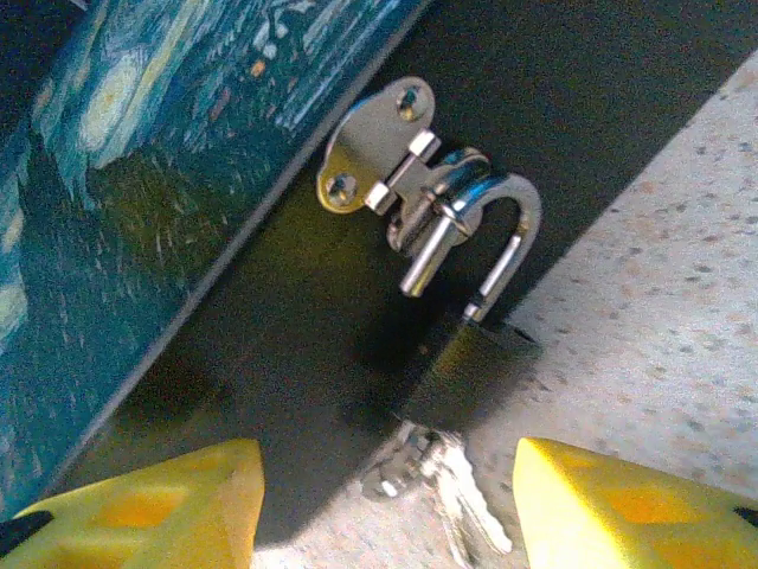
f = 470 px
Which direction, up or down in its own view, must the hand go to point right at the metal hasp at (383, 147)? Answer: Up.
Sideways distance, fingertips to the metal hasp, in centimeters? Answer: 0.1 centimetres left.
